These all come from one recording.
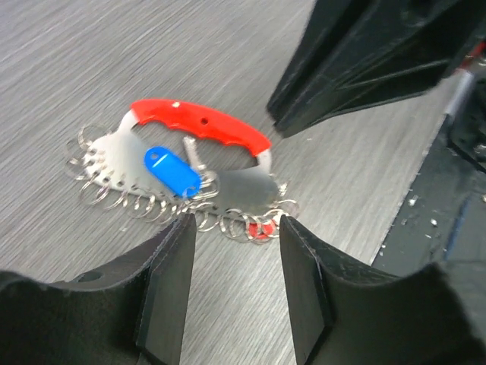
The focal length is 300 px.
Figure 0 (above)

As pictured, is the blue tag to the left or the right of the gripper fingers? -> left
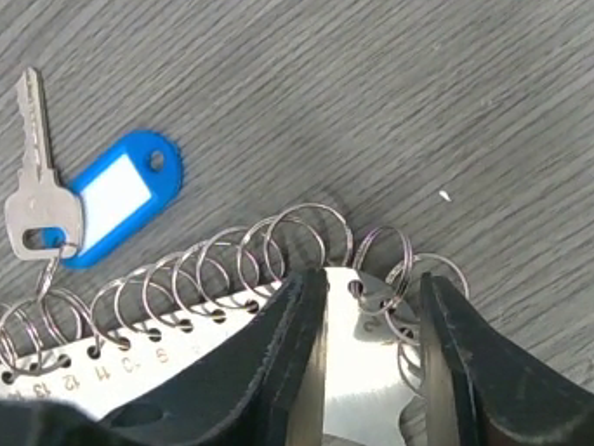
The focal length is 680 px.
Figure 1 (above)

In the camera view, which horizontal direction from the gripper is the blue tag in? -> left
